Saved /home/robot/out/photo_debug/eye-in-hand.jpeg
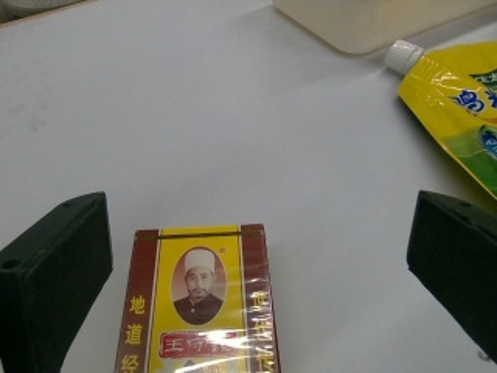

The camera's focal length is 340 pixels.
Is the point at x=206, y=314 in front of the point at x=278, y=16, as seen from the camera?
yes
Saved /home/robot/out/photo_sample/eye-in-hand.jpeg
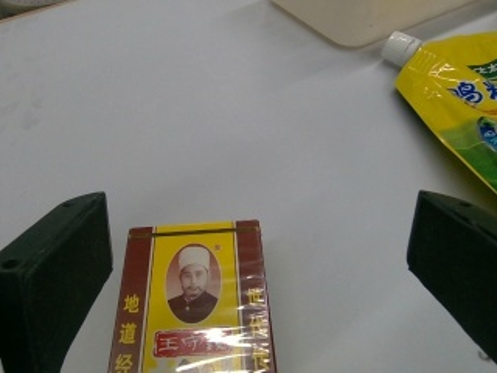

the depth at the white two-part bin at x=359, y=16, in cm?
Roughly 24.7 centimetres.
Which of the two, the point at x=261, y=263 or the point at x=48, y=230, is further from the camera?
The point at x=261, y=263 is deeper.
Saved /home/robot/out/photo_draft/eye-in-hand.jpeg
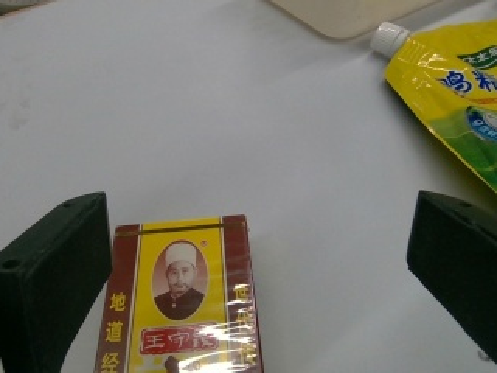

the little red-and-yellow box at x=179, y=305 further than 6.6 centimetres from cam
yes
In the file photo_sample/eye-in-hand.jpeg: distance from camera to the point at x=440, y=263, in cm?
8.6 centimetres or so.
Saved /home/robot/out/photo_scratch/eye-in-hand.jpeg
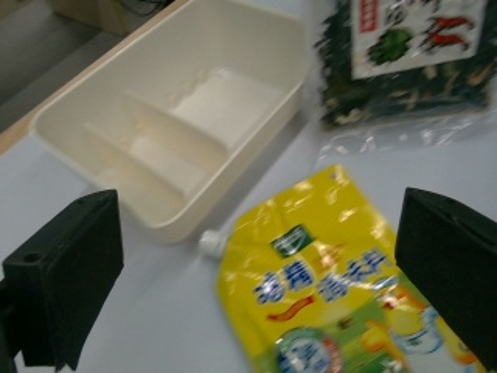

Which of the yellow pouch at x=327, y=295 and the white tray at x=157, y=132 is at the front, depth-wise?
Closer: the yellow pouch
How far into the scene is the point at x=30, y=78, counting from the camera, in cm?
About 143.3 centimetres.
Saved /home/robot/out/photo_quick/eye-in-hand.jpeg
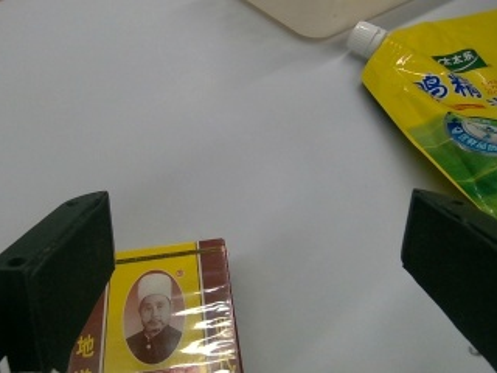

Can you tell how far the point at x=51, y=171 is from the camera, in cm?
I'd say 18.5 centimetres.
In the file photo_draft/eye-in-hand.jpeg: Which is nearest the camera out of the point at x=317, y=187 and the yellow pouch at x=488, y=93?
The point at x=317, y=187 is in front.
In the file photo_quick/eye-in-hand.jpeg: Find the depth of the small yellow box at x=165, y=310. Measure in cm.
Close to 12.0 centimetres.
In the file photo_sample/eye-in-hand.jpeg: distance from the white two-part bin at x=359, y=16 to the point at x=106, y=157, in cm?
Estimated: 20.3 centimetres.
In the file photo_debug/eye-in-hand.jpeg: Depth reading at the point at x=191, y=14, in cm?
Roughly 33.4 centimetres from the viewpoint.
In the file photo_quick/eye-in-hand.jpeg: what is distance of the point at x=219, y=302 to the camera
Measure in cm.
Somewhere near 12.2 centimetres.
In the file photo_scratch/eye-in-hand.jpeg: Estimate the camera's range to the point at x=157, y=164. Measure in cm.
Somewhere near 33.7 centimetres.
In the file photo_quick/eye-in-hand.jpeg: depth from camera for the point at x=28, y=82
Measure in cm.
Close to 23.3 centimetres.
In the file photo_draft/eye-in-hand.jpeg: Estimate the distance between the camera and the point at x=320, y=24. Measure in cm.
About 26.9 centimetres from the camera.
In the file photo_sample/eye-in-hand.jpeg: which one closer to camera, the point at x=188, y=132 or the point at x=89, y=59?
The point at x=188, y=132 sits closer.
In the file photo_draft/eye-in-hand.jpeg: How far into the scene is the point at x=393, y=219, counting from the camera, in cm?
Depth: 17.3 centimetres.
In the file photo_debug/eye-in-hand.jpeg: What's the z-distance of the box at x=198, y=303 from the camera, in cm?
About 12.9 centimetres from the camera.
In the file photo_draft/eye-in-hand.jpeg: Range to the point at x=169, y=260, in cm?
Estimated at 13.6 centimetres.
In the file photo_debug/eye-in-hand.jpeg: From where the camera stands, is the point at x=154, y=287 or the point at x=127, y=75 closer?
The point at x=154, y=287 sits closer.
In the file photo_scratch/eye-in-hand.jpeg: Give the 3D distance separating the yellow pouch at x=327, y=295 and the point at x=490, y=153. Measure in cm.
Around 21.0 centimetres, point to point.
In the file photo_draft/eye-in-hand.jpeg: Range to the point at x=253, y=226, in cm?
Around 17.2 centimetres.
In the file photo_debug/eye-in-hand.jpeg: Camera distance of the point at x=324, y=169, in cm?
Close to 20.4 centimetres.
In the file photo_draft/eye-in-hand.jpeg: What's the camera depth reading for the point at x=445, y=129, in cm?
Roughly 18.7 centimetres from the viewpoint.
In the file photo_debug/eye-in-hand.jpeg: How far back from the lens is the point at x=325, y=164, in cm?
Close to 20.7 centimetres.
